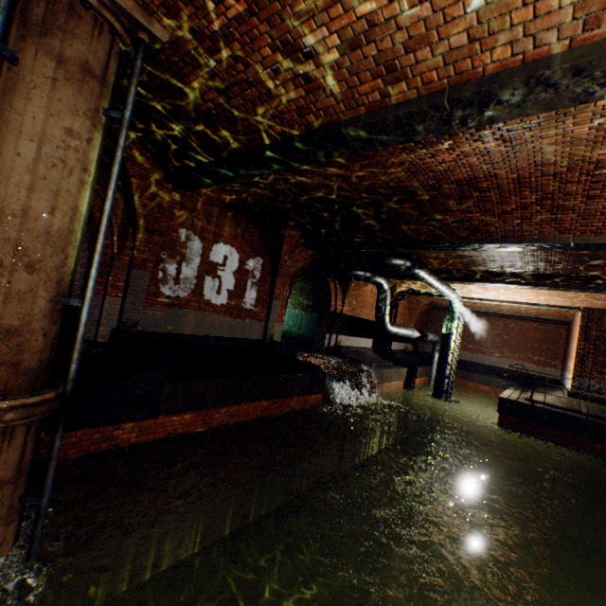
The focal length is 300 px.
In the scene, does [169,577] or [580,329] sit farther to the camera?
[580,329]

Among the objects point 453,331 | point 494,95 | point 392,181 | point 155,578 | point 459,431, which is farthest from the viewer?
point 459,431

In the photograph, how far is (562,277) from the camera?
9.75 m

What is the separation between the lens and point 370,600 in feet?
26.1

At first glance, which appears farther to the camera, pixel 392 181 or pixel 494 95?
pixel 392 181

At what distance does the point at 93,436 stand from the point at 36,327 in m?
3.26

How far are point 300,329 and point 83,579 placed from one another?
40.6ft

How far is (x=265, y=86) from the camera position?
3.84 meters

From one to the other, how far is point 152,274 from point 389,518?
39.2ft

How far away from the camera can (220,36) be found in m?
3.37

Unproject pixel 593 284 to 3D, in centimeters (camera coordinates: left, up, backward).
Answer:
(-916, 58, -956)

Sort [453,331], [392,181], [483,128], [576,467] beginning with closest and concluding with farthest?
1. [483,128]
2. [392,181]
3. [576,467]
4. [453,331]

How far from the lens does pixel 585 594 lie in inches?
368

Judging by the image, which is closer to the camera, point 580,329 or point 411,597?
point 411,597

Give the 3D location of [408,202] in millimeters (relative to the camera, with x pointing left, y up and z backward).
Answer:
(-2355, 2249, -6758)

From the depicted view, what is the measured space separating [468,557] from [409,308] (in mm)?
15092

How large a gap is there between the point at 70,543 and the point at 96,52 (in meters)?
7.36

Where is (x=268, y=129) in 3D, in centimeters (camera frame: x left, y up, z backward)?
(52, 259, -452)

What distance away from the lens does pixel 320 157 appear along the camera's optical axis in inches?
184

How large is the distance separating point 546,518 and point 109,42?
17.7 meters

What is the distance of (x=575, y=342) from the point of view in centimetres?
1375

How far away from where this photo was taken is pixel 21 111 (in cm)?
286

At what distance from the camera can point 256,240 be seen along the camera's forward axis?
1064cm
